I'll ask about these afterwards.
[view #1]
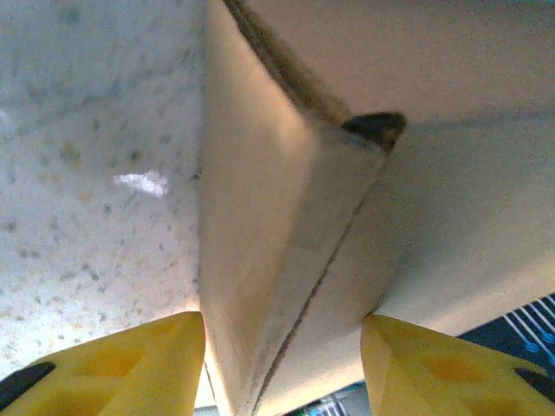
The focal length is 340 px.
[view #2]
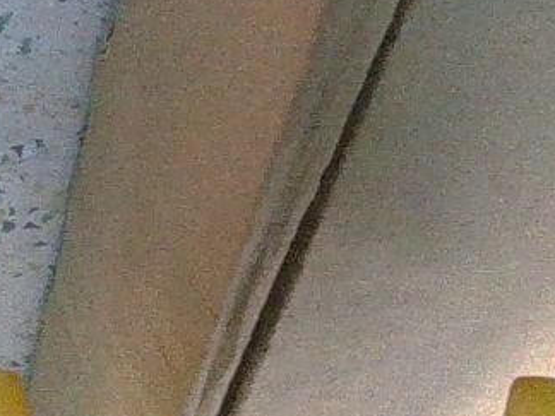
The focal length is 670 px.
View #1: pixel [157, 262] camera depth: 121 millimetres
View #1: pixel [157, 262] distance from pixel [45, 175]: 52 millimetres
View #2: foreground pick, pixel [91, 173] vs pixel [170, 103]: Pixel [170, 103]
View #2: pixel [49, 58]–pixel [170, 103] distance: 29 millimetres
